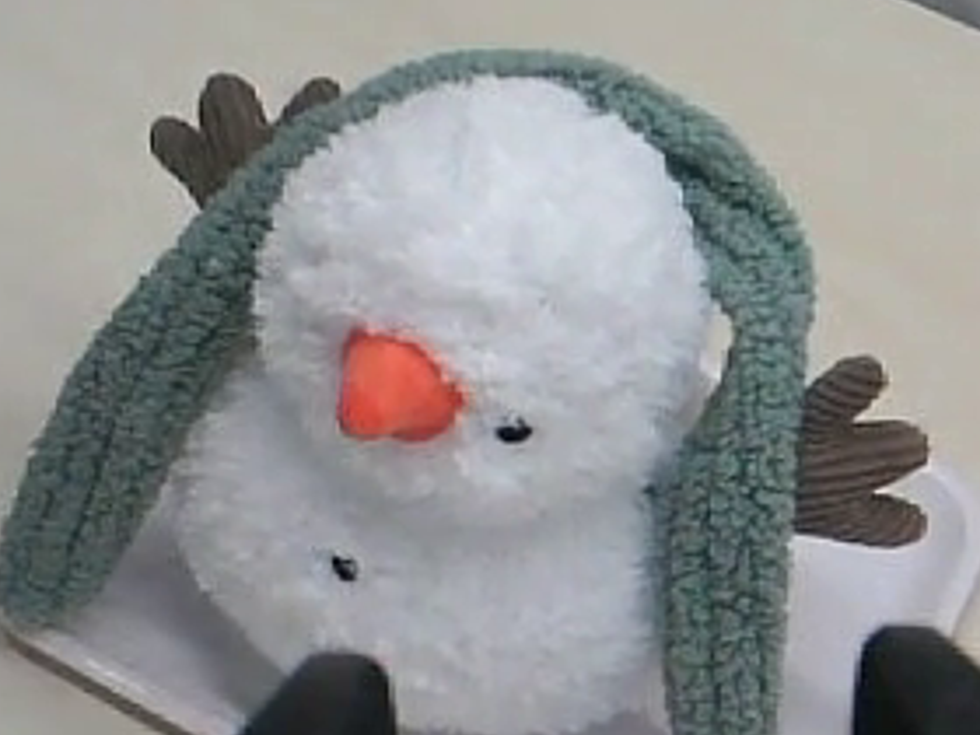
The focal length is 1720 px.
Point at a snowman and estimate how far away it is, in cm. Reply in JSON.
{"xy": [414, 407], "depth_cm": 33.6}
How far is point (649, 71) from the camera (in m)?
0.681
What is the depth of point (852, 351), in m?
0.592
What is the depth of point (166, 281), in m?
0.394
